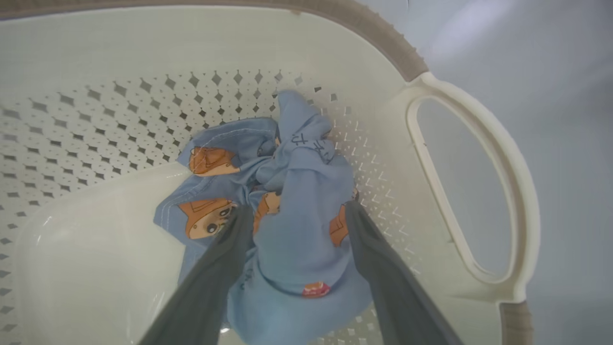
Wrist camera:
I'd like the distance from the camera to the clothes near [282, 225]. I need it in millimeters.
133
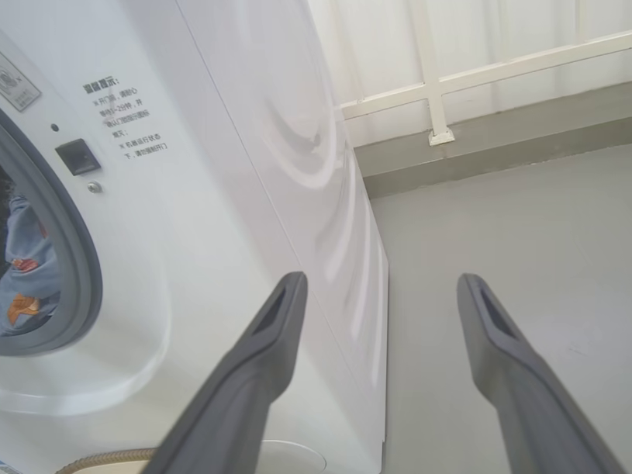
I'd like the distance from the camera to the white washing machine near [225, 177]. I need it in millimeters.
261
